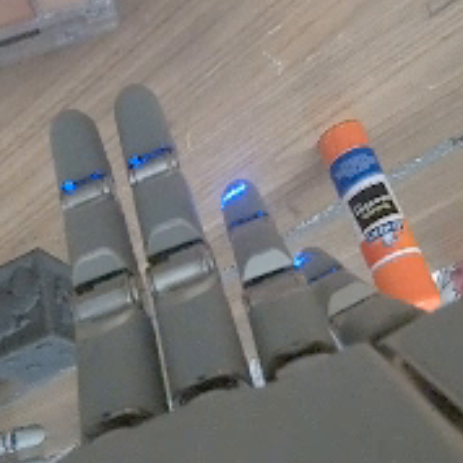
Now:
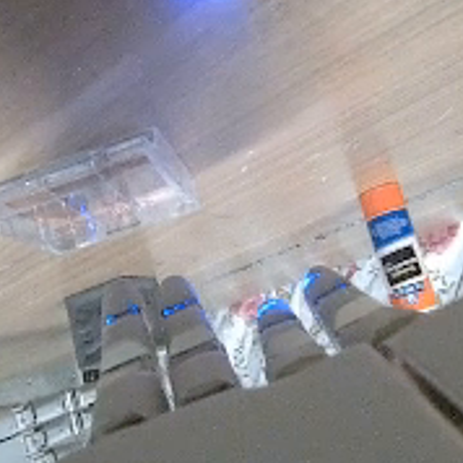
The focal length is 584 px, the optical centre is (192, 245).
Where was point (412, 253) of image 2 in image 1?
[384, 194]
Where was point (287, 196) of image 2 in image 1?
[236, 94]
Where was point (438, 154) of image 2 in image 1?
[405, 65]
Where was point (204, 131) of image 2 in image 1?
out of view
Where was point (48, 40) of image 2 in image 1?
out of view
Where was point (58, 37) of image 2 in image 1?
out of view
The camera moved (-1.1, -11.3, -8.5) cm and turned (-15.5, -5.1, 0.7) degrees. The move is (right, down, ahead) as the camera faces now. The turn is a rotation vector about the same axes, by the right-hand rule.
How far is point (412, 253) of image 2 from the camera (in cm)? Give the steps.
In image 1: (384, 194)
Lens distortion: small
Without the rotation = (384, 194) rotated by (15.5, 5.1, -0.7) degrees = (457, 19)
Shift in y = 19 − 253 = -234 px
Pixels from centre = 19 − 245 = -226 px
Depth = (focal length × move down − pixels from centre × move ahead) / shift = (584 × (-11.3) − (-226) × (-8.5)) / (-234) = (-6599.2 − 1921) / (-234) = -8520.2 / (-234) = 36.4 cm
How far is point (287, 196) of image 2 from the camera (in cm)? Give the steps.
In image 1: (236, 94)
Lens distortion: small, but non-square pixels can throw off triangulation
Depth ≈ 33.5 cm
